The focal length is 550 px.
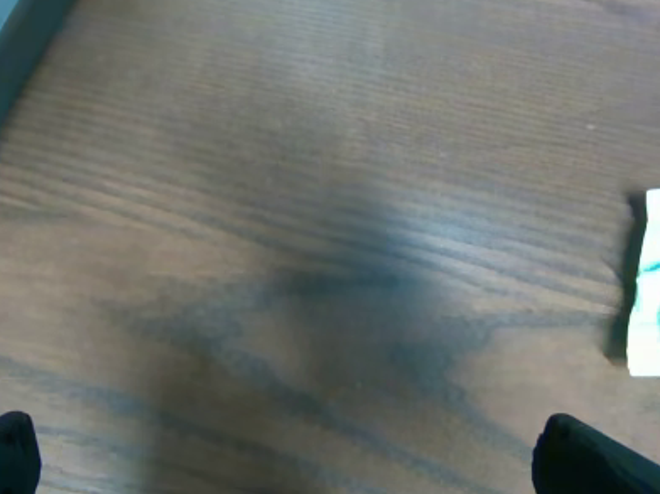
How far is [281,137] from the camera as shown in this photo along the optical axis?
260 mm

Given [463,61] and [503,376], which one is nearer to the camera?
[503,376]

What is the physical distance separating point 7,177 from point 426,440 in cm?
21.2

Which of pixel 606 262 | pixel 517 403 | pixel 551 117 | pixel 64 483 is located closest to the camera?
pixel 64 483

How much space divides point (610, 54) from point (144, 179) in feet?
0.83

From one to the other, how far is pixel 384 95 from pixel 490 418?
15.8 centimetres

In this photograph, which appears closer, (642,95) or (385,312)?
(385,312)

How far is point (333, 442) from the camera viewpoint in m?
0.21

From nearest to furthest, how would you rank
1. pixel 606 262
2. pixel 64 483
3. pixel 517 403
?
pixel 64 483 < pixel 517 403 < pixel 606 262

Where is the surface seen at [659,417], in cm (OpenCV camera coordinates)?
(13.2, 6.9, 23.0)

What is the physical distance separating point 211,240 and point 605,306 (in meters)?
0.17

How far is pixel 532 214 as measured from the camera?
0.26 m

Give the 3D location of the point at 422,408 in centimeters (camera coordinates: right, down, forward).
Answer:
(3.6, 6.4, 21.9)

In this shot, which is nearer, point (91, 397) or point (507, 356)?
point (91, 397)

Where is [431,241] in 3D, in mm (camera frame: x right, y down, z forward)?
(44, -2, 248)

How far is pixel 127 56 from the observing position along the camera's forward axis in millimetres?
268

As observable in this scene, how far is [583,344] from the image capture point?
238mm

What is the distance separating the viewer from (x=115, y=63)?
26.6 cm

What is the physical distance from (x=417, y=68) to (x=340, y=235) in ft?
0.34

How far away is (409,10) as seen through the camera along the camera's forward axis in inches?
11.89

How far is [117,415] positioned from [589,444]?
174 millimetres

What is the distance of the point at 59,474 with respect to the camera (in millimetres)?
192

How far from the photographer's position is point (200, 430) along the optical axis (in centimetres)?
20.5
